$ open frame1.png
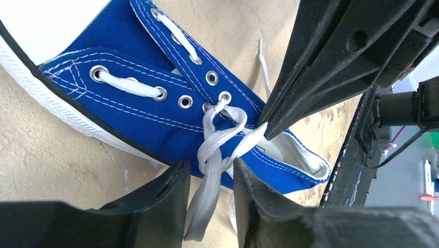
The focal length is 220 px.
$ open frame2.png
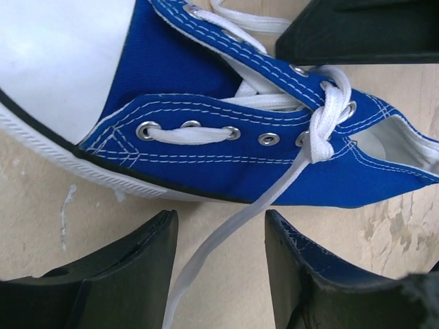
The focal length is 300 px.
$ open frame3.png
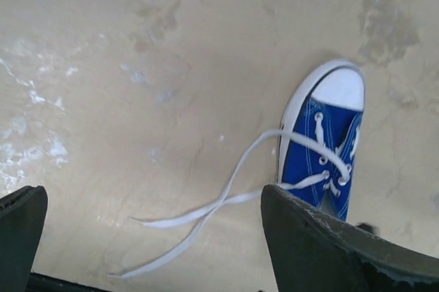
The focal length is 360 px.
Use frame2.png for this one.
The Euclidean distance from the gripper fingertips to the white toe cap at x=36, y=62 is 98 millimeters.
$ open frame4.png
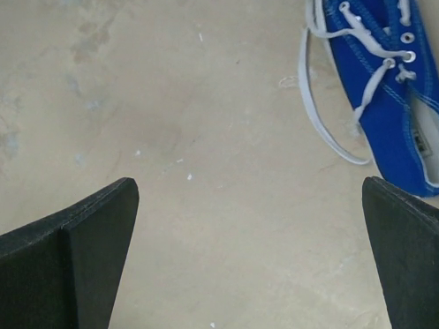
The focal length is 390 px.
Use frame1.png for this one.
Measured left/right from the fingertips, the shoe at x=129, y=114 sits 47 millimeters left.
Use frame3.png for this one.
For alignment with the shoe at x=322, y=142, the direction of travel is right.
